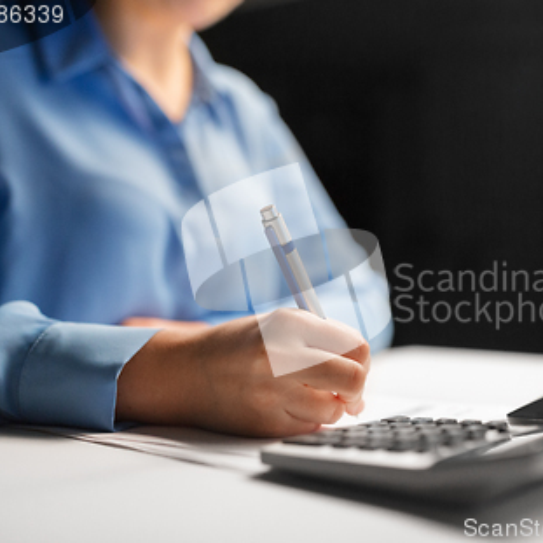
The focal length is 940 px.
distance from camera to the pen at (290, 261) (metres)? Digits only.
0.570
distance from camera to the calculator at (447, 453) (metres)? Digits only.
0.444
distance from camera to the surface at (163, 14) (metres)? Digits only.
0.848
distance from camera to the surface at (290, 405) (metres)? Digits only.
0.544
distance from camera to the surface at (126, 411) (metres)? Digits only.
0.589
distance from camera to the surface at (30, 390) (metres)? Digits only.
0.583
